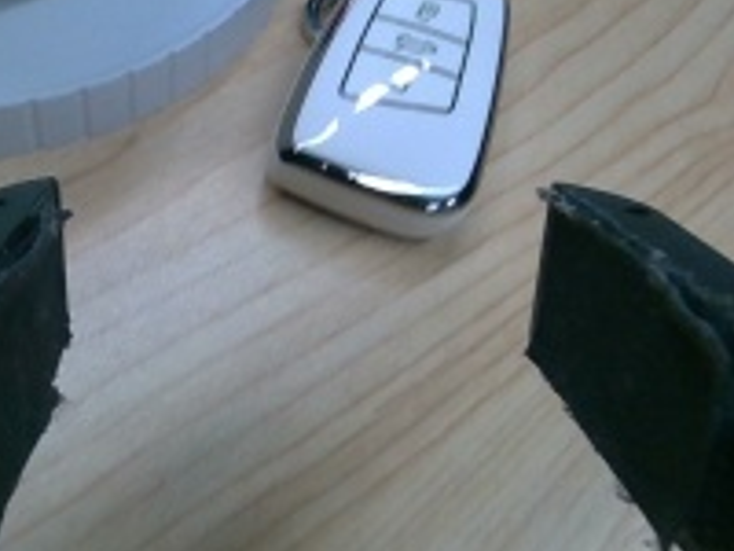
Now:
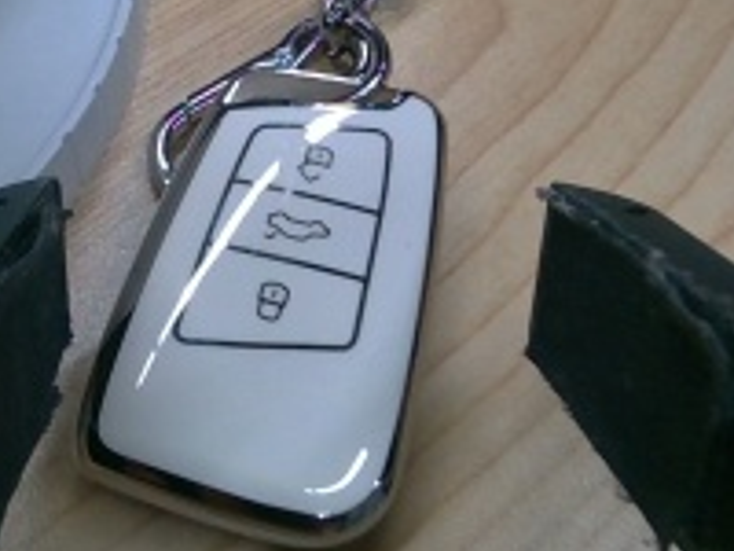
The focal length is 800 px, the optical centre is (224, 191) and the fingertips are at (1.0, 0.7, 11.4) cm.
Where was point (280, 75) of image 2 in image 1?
out of view
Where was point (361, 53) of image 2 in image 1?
out of view
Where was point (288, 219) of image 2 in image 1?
[410, 40]
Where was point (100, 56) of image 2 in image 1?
out of view
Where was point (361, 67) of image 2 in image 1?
out of view
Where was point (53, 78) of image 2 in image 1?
out of view
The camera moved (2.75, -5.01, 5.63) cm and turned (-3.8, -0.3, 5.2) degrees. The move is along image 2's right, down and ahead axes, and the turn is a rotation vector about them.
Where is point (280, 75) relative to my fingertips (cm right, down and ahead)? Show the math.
Match in image 1: out of view, so can't triangulate
Estimated depth ≈ 12.7 cm
Right of the camera = (x - centre x) * depth / focal length = (280 - 224) * 12.7 / 800 = 0.9 cm
Down from the camera = (y - centre y) * depth / focal length = (75 - 191) * 12.7 / 800 = -1.8 cm
Offset = (right, down, depth) - fingertips = (0.9, -1.8, 12.7) - (1.0, 0.7, 11.4) = (-0.1, -2.5, 1.3) cm
Between the fingers? no
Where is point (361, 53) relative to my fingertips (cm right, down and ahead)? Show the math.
Match in image 1: out of view, so can't triangulate
Estimated depth ≈ 13.2 cm
Right of the camera = (x - centre x) * depth / focal length = (361 - 224) * 13.2 / 800 = 2.3 cm
Down from the camera = (y - centre y) * depth / focal length = (53 - 191) * 13.2 / 800 = -2.3 cm
Offset = (right, down, depth) - fingertips = (2.3, -2.3, 13.2) - (1.0, 0.7, 11.4) = (1.3, -3.0, 1.8) cm
Between the fingers? no
